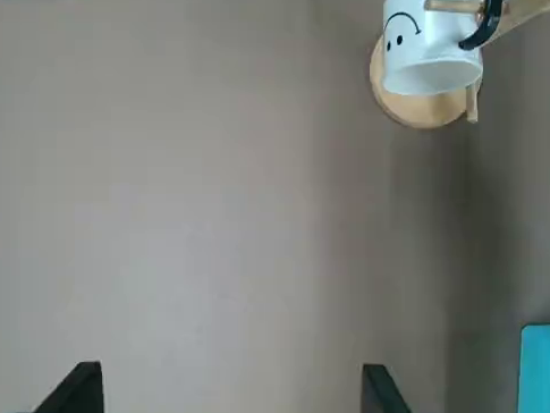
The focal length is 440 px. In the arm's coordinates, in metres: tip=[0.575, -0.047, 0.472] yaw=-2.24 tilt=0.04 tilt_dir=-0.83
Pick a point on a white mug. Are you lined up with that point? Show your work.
White mug: at (433, 57)
Where the gripper would land: (255, 235)
Error right in the picture ≈ 0.163 m
Error up in the picture ≈ 0.180 m
Picture right, in the arm's axes = (cos(yaw), sin(yaw)) = (cos(-2.24), sin(-2.24)) = (-0.620, -0.784)
Picture up, in the arm's axes = (-sin(yaw), cos(yaw)) = (0.784, -0.620)
Move = error right · picture right + error up · picture up = 0.163 · (-0.620, -0.784) + 0.180 · (0.784, -0.620) = (0.040, -0.239) m
Target = tip + move = (0.575, -0.047) + (0.040, -0.239) = (0.615, -0.286) m
Length of the move = √(0.040² + (-0.239)²) = 0.242 m
Lined up (within 0.02 m)? 0.242 ≥ 0.02, so no
